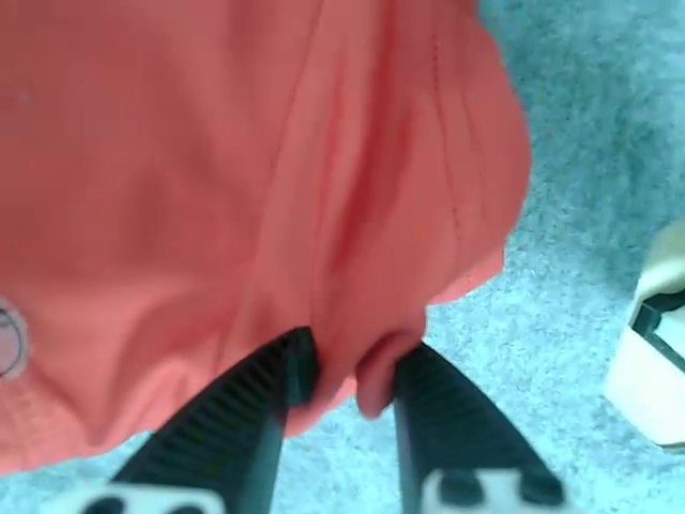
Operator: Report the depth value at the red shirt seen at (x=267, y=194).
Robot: 5.5 in, roughly.
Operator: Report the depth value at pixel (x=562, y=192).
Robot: 6.5 in, roughly.
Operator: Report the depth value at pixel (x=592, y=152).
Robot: 6.4 in, roughly.
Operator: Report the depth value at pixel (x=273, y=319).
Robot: 5.7 in, roughly.
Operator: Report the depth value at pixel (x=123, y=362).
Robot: 5.5 in, roughly.
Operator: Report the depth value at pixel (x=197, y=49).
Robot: 4.8 in, roughly.
